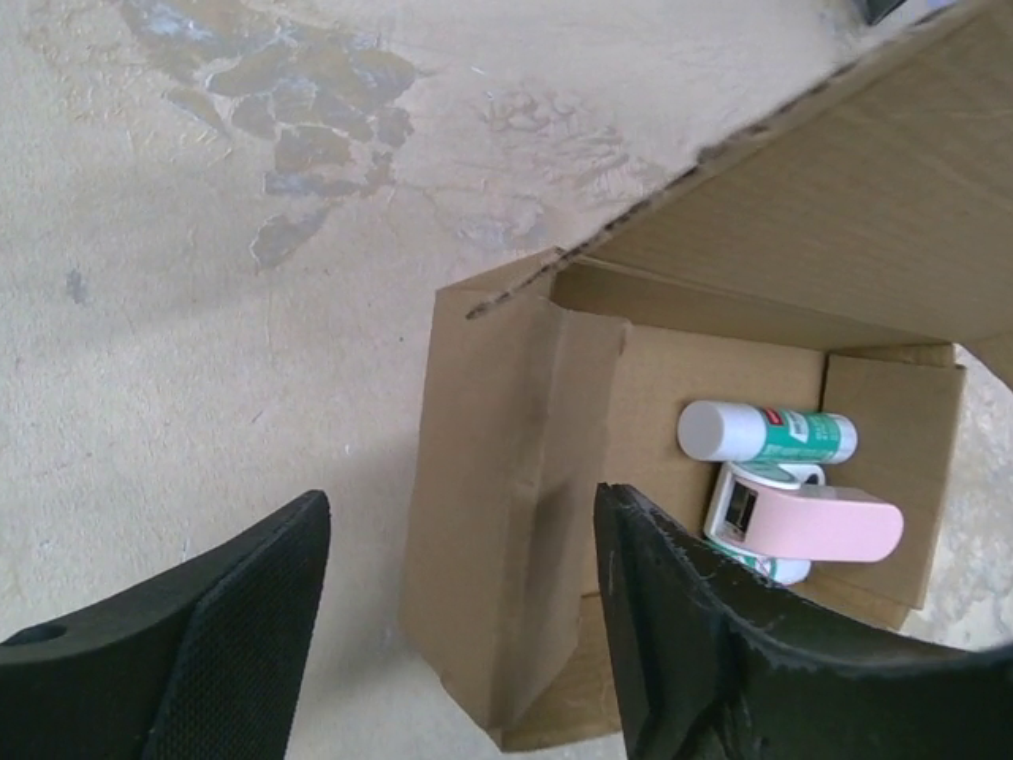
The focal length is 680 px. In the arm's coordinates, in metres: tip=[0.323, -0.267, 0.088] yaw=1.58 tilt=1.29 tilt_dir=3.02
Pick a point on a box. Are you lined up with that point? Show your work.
Box: pixel (774, 281)
Spot straight below the gripper: (471, 497)
Gap right in the picture ≈ 0.050 m
Gap up in the picture ≈ 0.042 m
Picture right, in the arm's axes = (cos(yaw), sin(yaw)) = (cos(1.58), sin(1.58)) = (-0.009, 1.000)
Picture up, in the arm's axes = (-sin(yaw), cos(yaw)) = (-1.000, -0.009)
Move = gap right × picture right + gap up × picture up = 0.050 × (-0.009, 1.000) + 0.042 × (-1.000, -0.009) = (-0.042, 0.050) m
Goal = tip + move = (0.323, -0.267) + (-0.042, 0.050) = (0.281, -0.217) m
Length of the move = √((-0.042)² + 0.050²) = 0.065 m
Lined up (within 0.02 m)? 0.065 ≥ 0.02, so no
